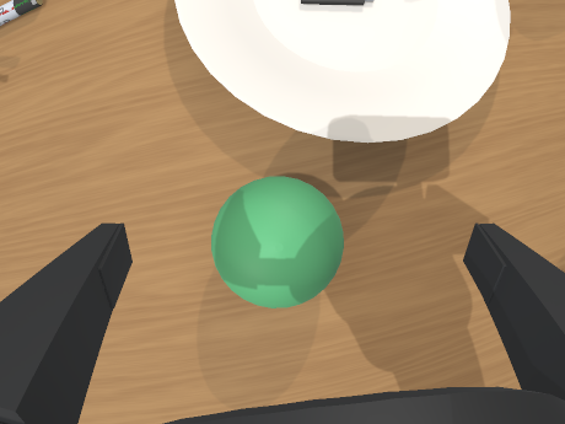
Compared to the ball at (276, 242), how much farther from the lens is point (376, 345)?
A: 7 centimeters
B: 30 centimeters
C: 14 centimeters
A
What's the depth to point (472, 76)?
A: 34 centimeters
B: 51 centimeters
C: 77 centimeters
D: 23 centimeters
D
Could you estimate how far the plate at (343, 49) is from the camera?
A: 8 centimeters
B: 14 centimeters
C: 24 centimeters
D: 40 centimeters
C
Report the depth value at the battery at (11, 10).
A: 22 centimeters
B: 11 centimeters
A
Camera distance of point (120, 218)?
A: 24 centimeters
B: 50 centimeters
A
is point (550, 64) closer than 55 centimeters to the camera
A: No
B: Yes
B
